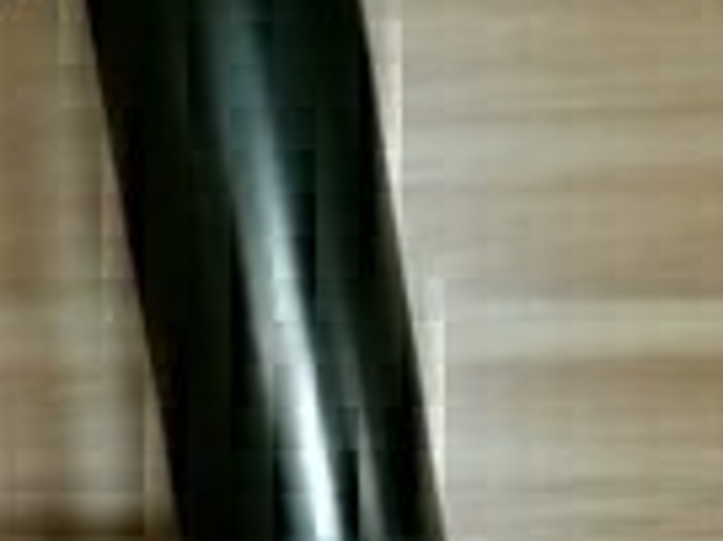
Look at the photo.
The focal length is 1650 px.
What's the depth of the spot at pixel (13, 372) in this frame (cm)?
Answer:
Maybe 19.7 centimetres.
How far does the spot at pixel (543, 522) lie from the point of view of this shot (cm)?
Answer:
The camera is 21.0 centimetres from the spot at pixel (543, 522).
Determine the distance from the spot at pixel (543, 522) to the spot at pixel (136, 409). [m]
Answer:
0.052 metres
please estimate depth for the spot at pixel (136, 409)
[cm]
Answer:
It's 20.0 centimetres away.
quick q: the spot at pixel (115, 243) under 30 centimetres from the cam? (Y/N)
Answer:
Y
